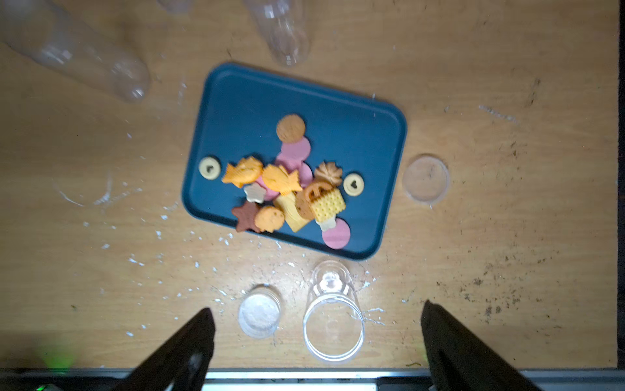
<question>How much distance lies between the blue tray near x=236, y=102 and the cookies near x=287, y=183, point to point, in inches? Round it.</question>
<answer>6 in.</answer>
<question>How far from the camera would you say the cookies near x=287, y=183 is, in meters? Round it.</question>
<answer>0.31 m.</answer>
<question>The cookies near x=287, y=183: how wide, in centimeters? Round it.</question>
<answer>3 cm.</answer>
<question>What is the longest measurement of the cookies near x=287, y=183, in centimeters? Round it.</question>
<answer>6 cm.</answer>
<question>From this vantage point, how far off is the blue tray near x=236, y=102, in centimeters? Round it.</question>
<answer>34 cm.</answer>
